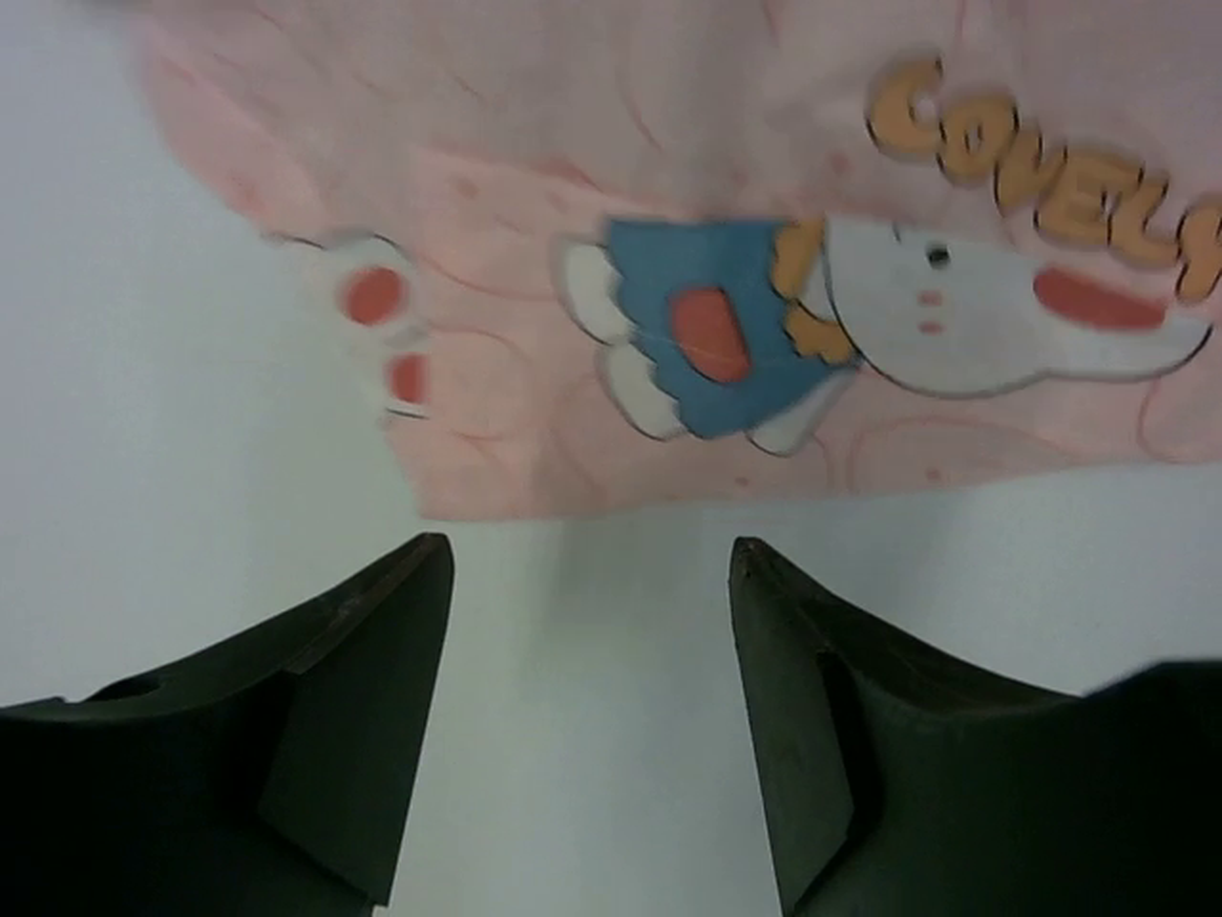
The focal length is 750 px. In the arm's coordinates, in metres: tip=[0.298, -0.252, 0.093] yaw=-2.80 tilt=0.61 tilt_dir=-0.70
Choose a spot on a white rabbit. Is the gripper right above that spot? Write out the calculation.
White rabbit: at (955, 287)
Spot straight below the gripper: (669, 428)
Error right in the picture ≈ 0.071 m
Error up in the picture ≈ 0.044 m
Picture right, in the arm's axes = (cos(yaw), sin(yaw)) = (cos(-2.80), sin(-2.80)) = (-0.942, -0.335)
Picture up, in the arm's axes = (-sin(yaw), cos(yaw)) = (0.335, -0.942)
Move = error right × picture right + error up × picture up = 0.071 × (-0.942, -0.335) + 0.044 × (0.335, -0.942) = (-0.052, -0.065) m
New position = tip + move = (0.298, -0.252) + (-0.052, -0.065) = (0.246, -0.317) m
Distance to move = √((-0.052)² + (-0.065)²) = 0.083 m
Lined up (within 0.02 m)? 0.083 ≥ 0.02, so no
